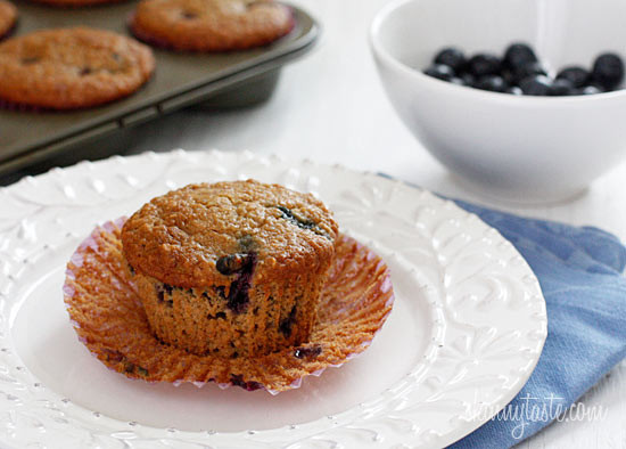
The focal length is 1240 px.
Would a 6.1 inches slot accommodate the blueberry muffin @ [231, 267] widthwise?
Yes

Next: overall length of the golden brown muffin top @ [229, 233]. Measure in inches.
2.9

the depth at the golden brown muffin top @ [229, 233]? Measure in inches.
16.8

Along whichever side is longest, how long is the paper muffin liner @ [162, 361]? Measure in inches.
4.3

